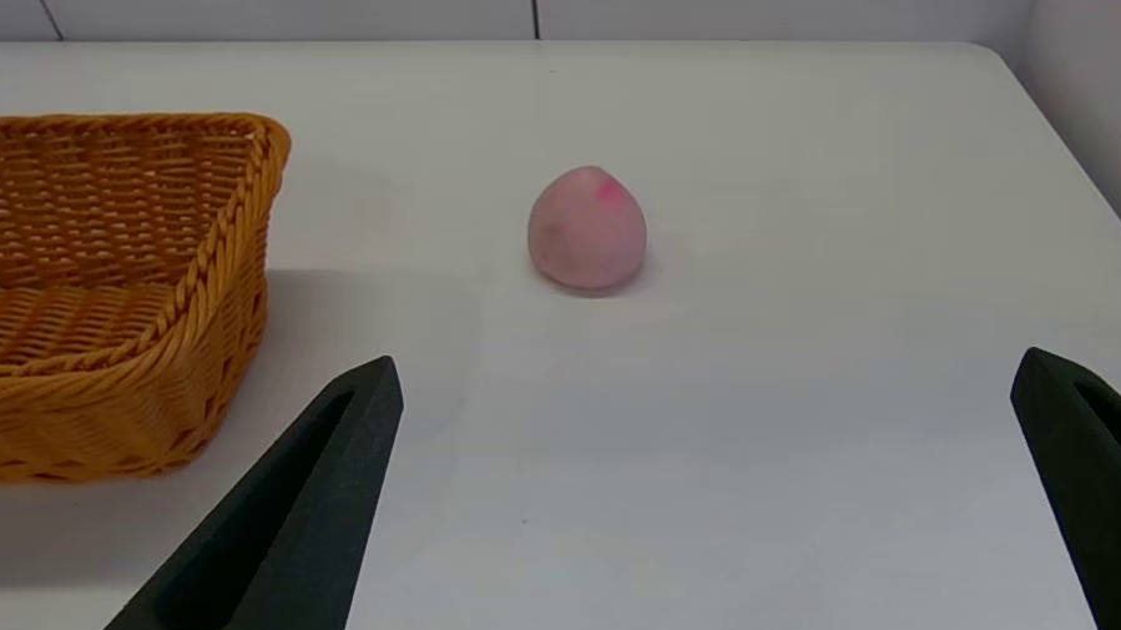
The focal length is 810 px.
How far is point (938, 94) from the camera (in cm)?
57.8
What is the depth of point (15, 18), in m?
0.642
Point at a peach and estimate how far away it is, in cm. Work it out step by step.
Location: (586, 230)
Edge pixels: (587, 166), (587, 296)
Size in pixels = 296 - 166 = 130 px
Actual size ≈ 6.6 cm
Depth = focal length · actual size / size in pixels = 810 · 6.6 / 130 = 41.1 cm
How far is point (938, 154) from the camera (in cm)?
51.3
